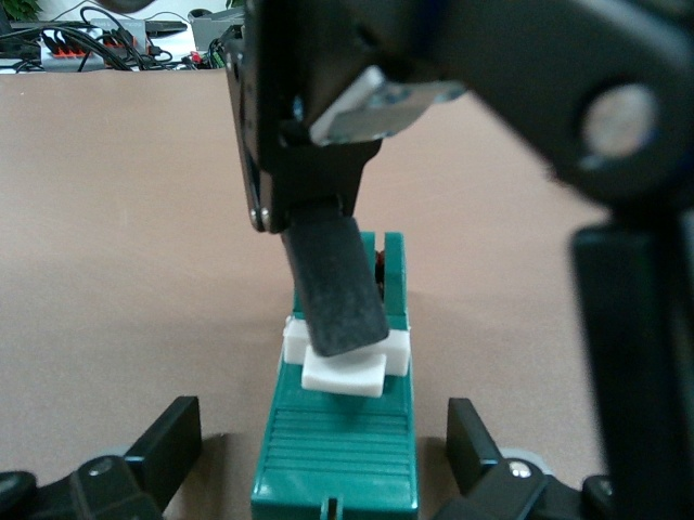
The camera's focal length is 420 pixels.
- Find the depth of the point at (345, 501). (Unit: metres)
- About 0.105 metres
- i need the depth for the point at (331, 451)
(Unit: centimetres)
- About 11.5 centimetres
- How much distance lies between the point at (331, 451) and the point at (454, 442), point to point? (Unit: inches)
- About 1.9 inches
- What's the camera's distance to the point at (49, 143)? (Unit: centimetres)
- About 39.3 centimetres
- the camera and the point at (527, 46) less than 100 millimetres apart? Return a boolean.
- True
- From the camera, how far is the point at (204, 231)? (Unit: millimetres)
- About 265 millimetres
